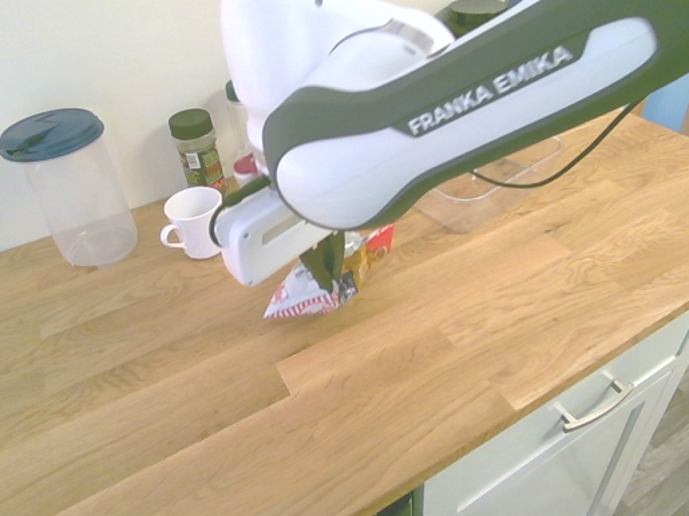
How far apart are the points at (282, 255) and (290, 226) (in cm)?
3.1
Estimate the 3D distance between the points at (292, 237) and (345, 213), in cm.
19.0
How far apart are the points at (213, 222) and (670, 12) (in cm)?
34.4
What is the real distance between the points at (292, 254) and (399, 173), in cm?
23.8
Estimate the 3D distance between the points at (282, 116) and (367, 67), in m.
0.059
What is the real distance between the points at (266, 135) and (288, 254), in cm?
19.5
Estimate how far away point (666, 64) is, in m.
0.220
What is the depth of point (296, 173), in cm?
30.2
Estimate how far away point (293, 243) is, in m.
0.496
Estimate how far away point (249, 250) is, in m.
0.461
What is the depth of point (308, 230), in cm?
50.0
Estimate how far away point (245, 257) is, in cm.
46.2
